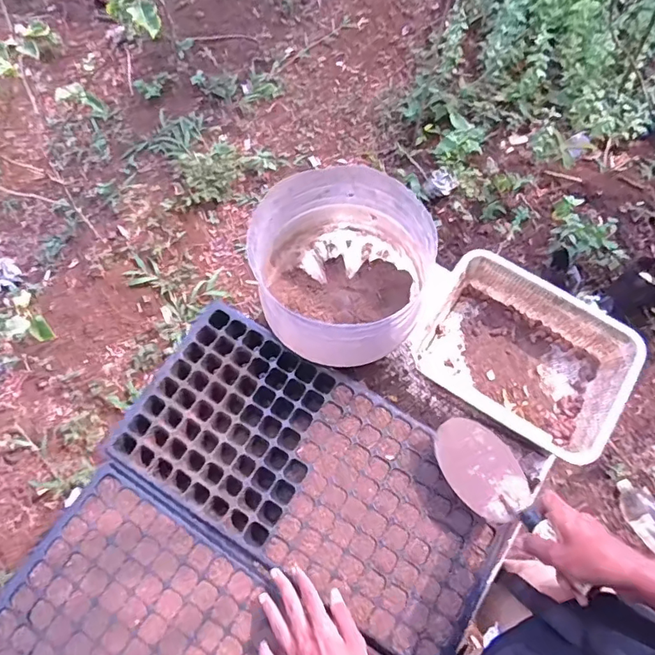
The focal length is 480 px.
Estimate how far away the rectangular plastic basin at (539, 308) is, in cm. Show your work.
Edge pixels: (430, 300), (624, 408)
Actual size: about 33.4 cm
Size in the image = sqrt((624 - 430)^2 + (408 - 300)^2) = 222 px
Depth = focal length * actual size / size in the image = 480 * 33.4 / 222 = 72.2 cm
